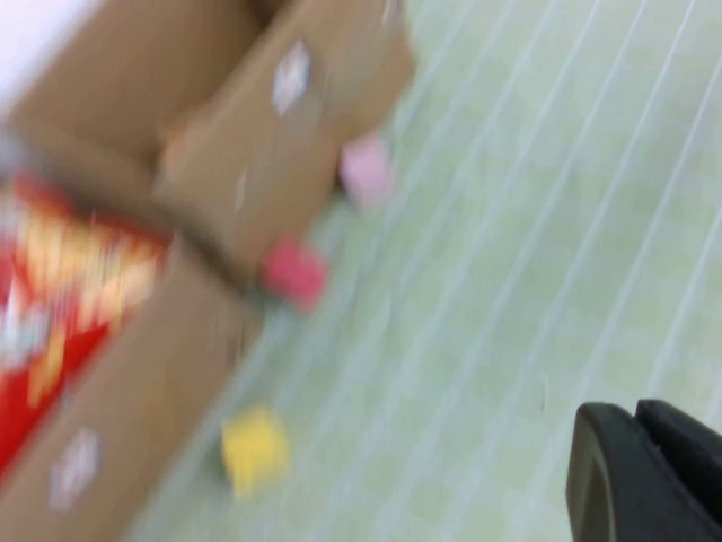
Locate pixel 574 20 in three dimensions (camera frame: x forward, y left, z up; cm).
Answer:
(66.5, -21.1, 25.1)

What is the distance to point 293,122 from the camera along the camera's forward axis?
0.520 meters

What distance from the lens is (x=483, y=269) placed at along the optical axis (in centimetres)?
56.1

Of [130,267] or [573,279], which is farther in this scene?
[573,279]

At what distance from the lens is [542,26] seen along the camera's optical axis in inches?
26.49

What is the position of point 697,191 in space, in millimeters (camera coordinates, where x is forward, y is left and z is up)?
(547, -272, 71)

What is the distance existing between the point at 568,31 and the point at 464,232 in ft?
0.789

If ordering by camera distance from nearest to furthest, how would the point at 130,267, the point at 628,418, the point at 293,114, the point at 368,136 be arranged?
1. the point at 628,418
2. the point at 130,267
3. the point at 293,114
4. the point at 368,136

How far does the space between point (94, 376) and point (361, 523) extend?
0.211 meters

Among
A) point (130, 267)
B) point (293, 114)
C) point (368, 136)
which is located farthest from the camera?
point (368, 136)

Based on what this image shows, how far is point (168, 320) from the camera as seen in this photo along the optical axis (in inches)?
18.34

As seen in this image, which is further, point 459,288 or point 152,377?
point 459,288

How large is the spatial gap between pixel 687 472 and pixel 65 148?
0.513 meters

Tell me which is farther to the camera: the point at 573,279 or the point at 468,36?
the point at 468,36

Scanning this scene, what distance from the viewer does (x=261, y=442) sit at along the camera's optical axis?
0.504 metres

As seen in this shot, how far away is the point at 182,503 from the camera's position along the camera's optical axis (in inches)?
20.73

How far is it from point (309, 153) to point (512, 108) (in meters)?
0.204

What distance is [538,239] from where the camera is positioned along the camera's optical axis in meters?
0.562

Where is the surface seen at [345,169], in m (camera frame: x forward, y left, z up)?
(0.613, 0.010, 0.099)

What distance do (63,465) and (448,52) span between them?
1.677ft

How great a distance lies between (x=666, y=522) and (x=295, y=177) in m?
0.504

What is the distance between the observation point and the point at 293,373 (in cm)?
55.8

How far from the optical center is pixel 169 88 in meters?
0.636
